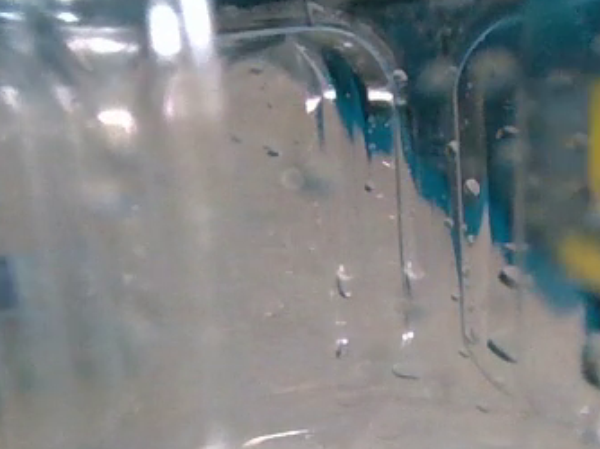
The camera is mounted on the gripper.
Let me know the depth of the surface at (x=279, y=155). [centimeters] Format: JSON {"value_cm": 19.4}
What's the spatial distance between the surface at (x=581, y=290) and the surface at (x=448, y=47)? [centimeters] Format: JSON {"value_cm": 6.9}
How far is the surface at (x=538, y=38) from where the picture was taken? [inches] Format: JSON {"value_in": 6.6}
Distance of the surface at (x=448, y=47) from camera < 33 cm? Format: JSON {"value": true}
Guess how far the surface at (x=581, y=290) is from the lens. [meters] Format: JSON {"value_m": 0.173}
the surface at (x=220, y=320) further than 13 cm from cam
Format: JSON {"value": true}
